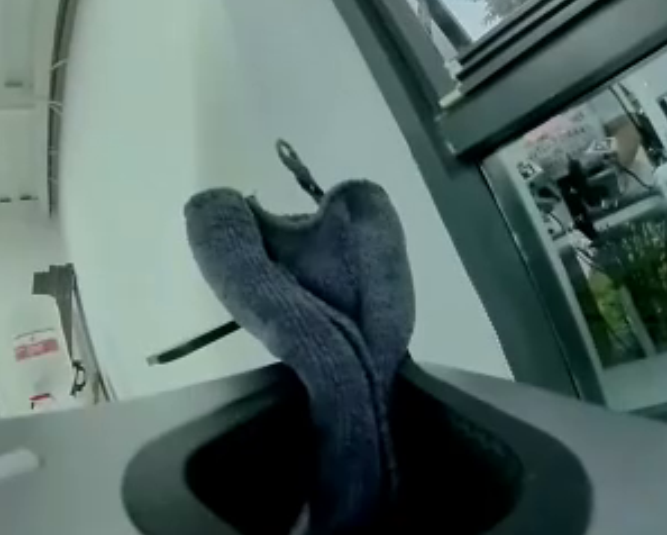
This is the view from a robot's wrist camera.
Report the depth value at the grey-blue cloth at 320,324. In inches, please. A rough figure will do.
4 in

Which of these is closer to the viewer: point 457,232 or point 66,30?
point 457,232

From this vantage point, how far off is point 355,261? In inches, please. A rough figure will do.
4 in

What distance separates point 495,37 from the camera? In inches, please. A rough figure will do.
14 in

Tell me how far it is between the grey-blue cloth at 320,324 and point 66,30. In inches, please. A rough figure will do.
98 in

